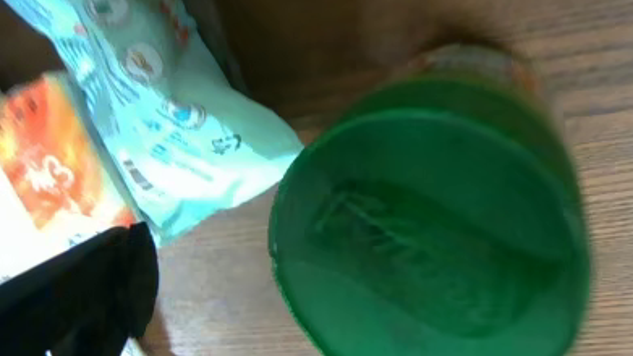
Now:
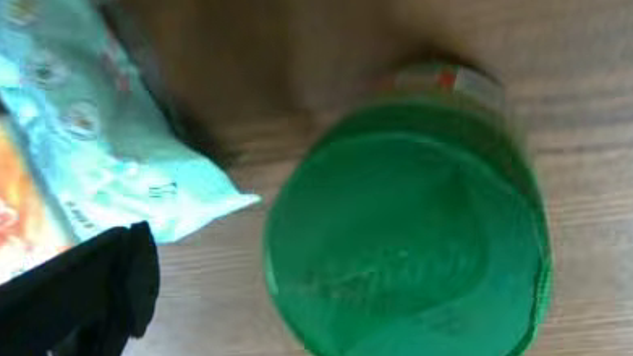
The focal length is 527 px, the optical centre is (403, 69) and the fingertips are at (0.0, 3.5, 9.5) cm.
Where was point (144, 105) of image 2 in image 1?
[204, 57]
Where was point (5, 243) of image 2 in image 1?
[62, 206]
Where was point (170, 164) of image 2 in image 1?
[233, 114]
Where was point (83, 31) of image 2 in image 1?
out of view
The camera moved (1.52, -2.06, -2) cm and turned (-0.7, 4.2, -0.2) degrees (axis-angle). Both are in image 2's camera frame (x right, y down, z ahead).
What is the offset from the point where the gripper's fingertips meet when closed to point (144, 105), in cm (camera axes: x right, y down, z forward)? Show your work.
In image 1: (204, 57)
Lens distortion: small
Corrected for the turn = (204, 57) rotated by (0.7, -4.2, 0.2) degrees = (158, 49)
Parallax in y = 49 - 105 = -56 px
Pixels from centre = 49 - 69 = -20 px
Depth = (focal length × move down - pixels from centre × move ahead) / parallax = (527 × (-2.06) - (-20) × (-2)) / (-56) = (-1085.62 - 40) / (-56) = -1125.62 / (-56) = 20.1 cm
Right of the camera = (x - centre x) × depth / focal length = (144 - 403) × 20.1 / 527 = -9.9 cm
Down from the camera = (y - centre y) × depth / focal length = (105 - 69) × 20.1 / 527 = 1.4 cm
From the fingertips = (right, down, depth) - fingertips = (-9.9, 1.4, 20.1) - (0.0, 3.5, 9.5) = (-9.9, -2.1, 10.6) cm
Between the fingers? no
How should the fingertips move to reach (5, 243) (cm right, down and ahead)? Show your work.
In image 1: (62, 206)
Lens distortion: small
Corrected for the turn = (62, 206) rotated by (0.7, -4.2, 0.2) degrees = (5, 205)
Parallax in y = 205 - 243 = -38 px
Pixels from centre = 205 - 69 = 136 px
Depth = (focal length × move down - pixels from centre × move ahead) / parallax = (527 × (-2.06) - 136 × (-2)) / (-38) = (-1085.62 - (-272)) / (-38) = -813.62 / (-38) = 21.4 cm
Right of the camera ≈ -16.3 cm
Down from the camera ≈ 7.2 cm
From the fingertips = (right, down, depth) - fingertips = (-16.3, 7.2, 21.4) - (0.0, 3.5, 9.5) = (-16.3, 3.7, 11.9) cm
Between the fingers? no
